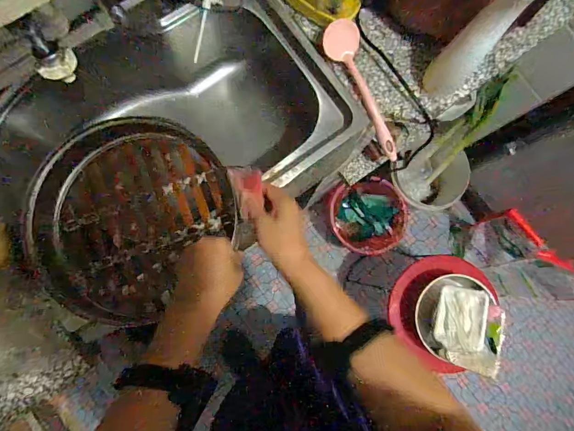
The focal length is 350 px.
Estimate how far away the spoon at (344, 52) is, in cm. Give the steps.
Edges: (345, 18), (390, 161)
True span across the view: about 25.2 cm
Span in pixels = sqrt((390 - 345)^2 + (161 - 18)^2) = 150 px
Depth = focal length * true span / span in pixels = 350 * 25.2 / 150 = 58.8 cm
